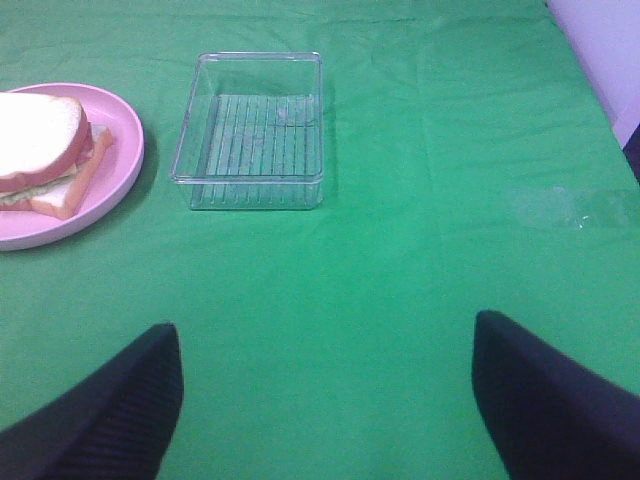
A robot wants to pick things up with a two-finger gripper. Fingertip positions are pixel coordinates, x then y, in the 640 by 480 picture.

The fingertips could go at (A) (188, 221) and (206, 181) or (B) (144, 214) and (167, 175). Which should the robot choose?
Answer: A

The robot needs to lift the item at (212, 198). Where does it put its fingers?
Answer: [[174, 129], [212, 138]]

